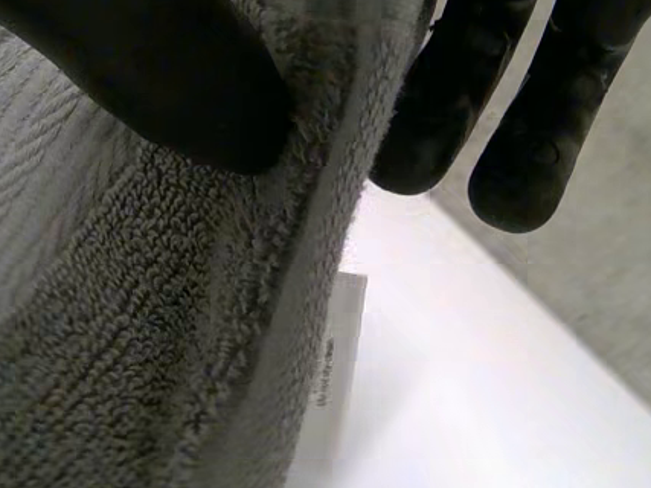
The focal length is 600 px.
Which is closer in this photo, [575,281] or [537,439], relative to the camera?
[537,439]

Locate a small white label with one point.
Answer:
(336, 348)

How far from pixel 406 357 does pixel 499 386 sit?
8.2 centimetres

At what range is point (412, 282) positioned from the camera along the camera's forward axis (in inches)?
17.69

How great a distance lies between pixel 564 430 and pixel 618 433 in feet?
0.216

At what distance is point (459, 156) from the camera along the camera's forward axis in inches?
21.79

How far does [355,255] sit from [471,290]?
11.5 cm

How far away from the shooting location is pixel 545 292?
21.39 inches

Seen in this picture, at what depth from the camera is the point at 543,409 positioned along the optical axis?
1.425 feet

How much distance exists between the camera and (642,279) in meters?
0.502

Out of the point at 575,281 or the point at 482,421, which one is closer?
the point at 482,421

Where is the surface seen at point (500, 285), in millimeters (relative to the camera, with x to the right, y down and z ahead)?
(151, 36, 518)

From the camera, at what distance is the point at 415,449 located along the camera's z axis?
0.345 meters

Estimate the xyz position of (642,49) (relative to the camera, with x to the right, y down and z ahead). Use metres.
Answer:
(0.250, -0.153, 0.467)

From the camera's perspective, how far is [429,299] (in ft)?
1.472

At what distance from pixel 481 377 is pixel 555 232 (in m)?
0.178

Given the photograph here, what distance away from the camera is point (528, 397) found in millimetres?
434
